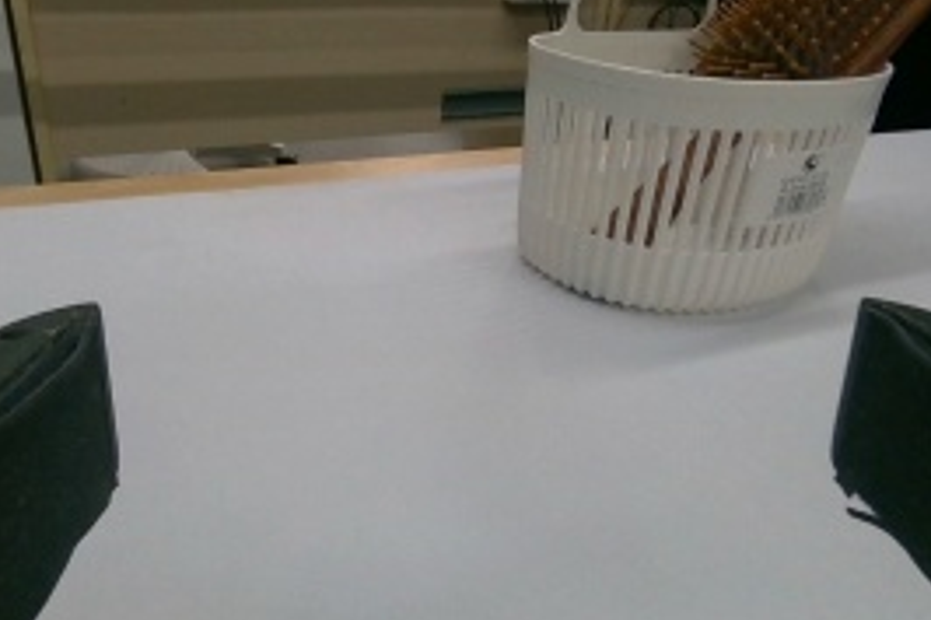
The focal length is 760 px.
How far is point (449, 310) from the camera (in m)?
0.323
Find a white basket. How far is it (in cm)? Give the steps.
Position in the image: (687, 169)
Edges: (529, 65), (846, 186)
Size in the image = sqrt((846 - 529)^2 + (186 - 65)^2) = 339 px
True size ≈ 14.1 cm
Distance from the camera = focal length * true size / size in the image = 760 * 14.1 / 339 = 31.6 cm
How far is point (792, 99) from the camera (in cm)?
27.9
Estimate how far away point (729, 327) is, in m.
0.318
